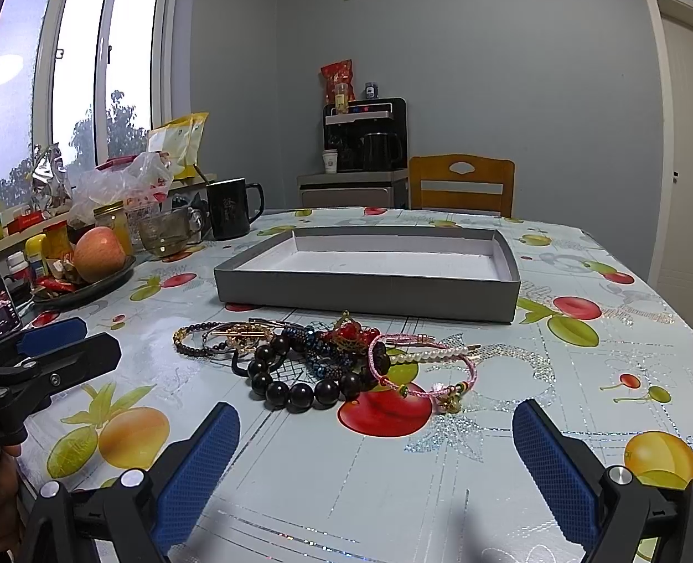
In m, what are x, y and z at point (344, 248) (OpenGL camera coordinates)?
(-0.003, 0.046, -0.481)

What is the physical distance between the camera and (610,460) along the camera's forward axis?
115mm

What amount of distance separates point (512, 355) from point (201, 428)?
207 mm

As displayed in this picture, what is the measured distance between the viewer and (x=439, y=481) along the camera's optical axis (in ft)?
0.424

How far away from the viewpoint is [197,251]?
0.589 meters

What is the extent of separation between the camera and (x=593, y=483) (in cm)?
5.4

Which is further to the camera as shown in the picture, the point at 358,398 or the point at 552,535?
the point at 358,398

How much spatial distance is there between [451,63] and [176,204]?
4.303 ft

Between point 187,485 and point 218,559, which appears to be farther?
point 218,559

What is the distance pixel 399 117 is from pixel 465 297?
4.514ft

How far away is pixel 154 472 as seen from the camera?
0.223 ft

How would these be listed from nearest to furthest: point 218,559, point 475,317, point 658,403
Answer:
point 218,559 → point 658,403 → point 475,317

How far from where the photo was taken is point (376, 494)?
127mm

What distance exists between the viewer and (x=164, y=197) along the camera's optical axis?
2.420 ft

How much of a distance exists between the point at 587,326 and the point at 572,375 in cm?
8.4

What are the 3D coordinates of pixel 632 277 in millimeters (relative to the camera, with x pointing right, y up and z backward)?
(381, 16, -339)

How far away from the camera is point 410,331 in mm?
262

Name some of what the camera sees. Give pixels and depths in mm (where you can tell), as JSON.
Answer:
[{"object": "grey box", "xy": [366, 287], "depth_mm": 284}, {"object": "pink cord bracelet", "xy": [427, 370]}]
